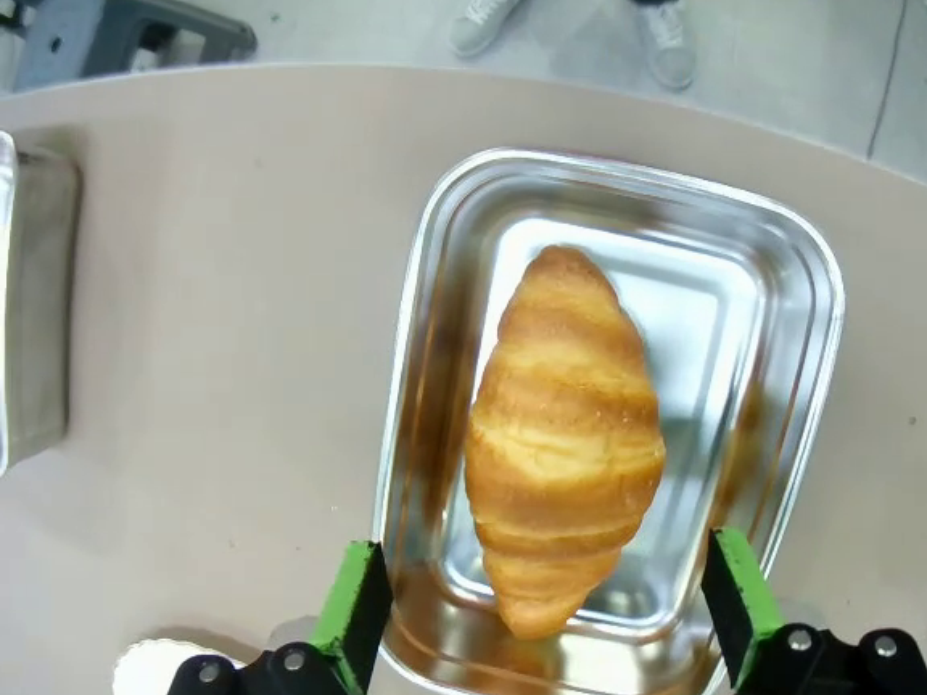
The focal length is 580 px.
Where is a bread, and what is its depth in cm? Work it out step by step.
Location: (564, 443)
Edges: (470, 418), (659, 479)
Apparent size = √((659 - 470)² + (479 - 418)²) = 199 px
Actual size ≈ 6.5 cm
Depth = focal length × actual size / apparent size = 580 × 6.5 / 199 = 18.9 cm
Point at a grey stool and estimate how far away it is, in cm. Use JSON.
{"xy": [84, 32], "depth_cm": 66.9}
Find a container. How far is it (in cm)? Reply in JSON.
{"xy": [728, 282], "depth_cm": 20.1}
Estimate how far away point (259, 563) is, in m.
0.261
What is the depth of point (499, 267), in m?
0.212
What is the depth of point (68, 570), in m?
0.292
